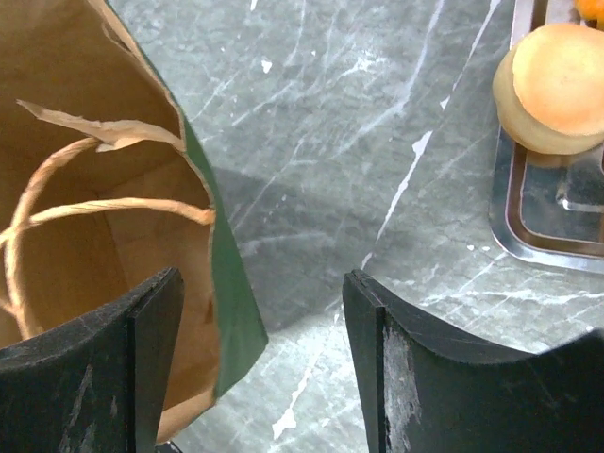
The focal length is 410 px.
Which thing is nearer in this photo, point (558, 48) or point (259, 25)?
point (558, 48)

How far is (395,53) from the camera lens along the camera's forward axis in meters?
0.353

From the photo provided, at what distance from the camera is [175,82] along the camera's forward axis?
18.47 inches

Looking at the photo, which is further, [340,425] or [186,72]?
[186,72]

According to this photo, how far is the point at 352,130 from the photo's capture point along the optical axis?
1.219ft

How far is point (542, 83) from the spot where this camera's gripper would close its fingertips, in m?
0.217

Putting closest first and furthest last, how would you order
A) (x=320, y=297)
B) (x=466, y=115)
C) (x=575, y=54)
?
1. (x=575, y=54)
2. (x=466, y=115)
3. (x=320, y=297)

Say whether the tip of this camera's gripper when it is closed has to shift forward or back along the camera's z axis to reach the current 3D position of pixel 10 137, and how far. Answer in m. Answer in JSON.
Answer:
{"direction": "forward", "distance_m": 0.093}

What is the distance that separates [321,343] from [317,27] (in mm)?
297

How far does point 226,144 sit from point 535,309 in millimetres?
318

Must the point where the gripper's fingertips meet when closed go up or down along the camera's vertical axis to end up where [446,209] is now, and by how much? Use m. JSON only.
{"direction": "up", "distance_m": 0.031}

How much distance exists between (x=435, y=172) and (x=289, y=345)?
21.1 centimetres

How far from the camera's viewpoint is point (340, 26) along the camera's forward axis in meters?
0.376

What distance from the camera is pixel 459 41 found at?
330 millimetres

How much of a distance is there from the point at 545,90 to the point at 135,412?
0.274 metres

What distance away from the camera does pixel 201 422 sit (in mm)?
455

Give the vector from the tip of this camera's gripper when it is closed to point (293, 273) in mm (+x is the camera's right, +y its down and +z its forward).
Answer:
(6, 27, 251)

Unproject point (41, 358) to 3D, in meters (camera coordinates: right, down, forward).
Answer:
(-0.045, 0.023, 0.068)

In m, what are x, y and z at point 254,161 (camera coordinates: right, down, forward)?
(-0.050, -0.067, 0.420)

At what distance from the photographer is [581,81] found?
0.249 meters

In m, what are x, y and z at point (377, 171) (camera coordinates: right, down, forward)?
(0.066, -0.048, 0.361)

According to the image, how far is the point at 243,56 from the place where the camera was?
42.5cm

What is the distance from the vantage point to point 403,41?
35.0 cm

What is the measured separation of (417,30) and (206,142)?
23.8cm

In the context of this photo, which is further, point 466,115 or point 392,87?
point 392,87

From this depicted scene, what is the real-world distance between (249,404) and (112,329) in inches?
14.78

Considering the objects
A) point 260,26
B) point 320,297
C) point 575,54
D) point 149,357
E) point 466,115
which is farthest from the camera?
point 260,26
